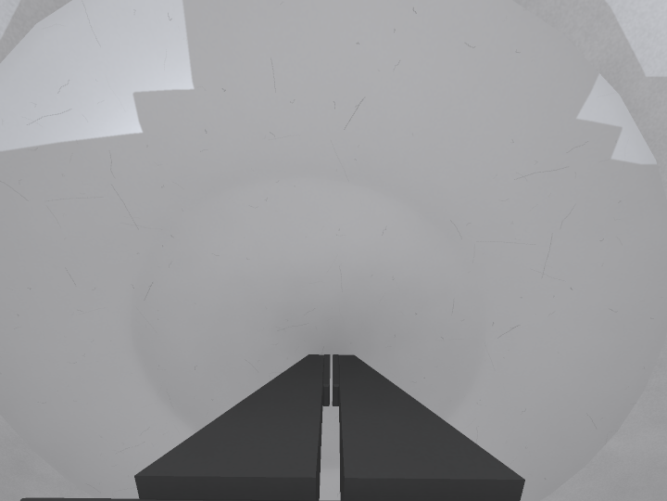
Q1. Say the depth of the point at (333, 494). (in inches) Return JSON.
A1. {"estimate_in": 5.2}

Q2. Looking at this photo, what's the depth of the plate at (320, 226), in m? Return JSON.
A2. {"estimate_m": 0.091}

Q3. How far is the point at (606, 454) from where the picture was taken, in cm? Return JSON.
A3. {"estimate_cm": 13.2}

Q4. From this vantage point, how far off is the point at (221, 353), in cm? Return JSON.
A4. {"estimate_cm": 11.0}

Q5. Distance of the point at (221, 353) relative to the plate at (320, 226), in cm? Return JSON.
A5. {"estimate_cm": 5.9}

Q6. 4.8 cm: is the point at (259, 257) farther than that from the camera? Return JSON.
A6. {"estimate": true}

